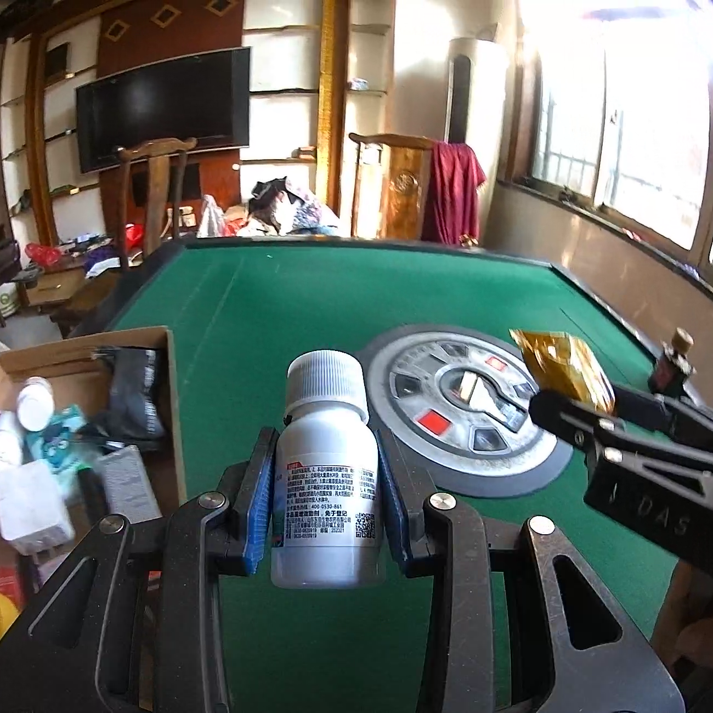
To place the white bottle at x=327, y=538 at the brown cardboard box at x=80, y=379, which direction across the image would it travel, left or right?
left
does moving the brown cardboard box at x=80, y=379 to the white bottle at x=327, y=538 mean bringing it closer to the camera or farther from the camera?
closer
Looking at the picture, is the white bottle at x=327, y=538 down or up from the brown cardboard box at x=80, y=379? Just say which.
down
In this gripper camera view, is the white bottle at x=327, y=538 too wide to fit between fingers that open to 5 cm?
no
